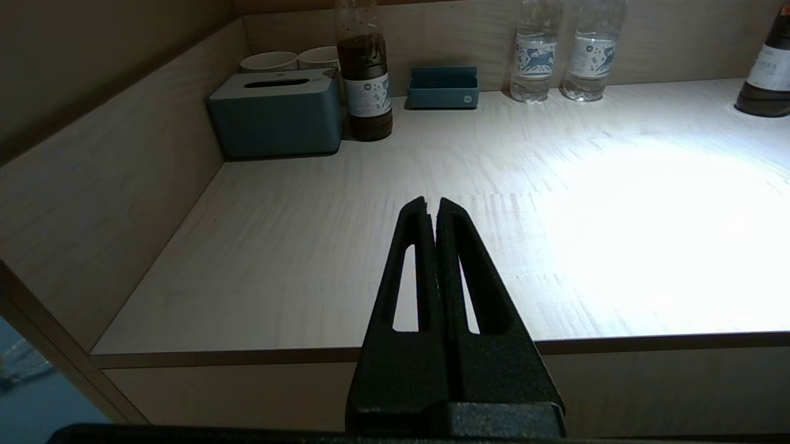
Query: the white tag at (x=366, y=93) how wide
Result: 5.8 cm or so.
